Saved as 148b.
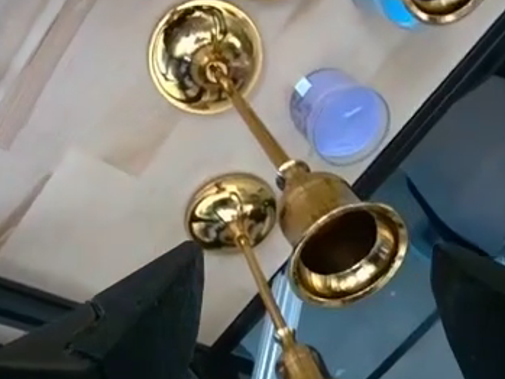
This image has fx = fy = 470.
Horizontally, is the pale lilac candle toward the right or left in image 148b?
right
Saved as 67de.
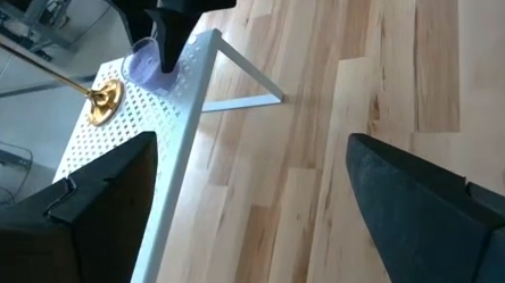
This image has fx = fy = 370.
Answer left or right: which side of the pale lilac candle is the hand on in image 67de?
right
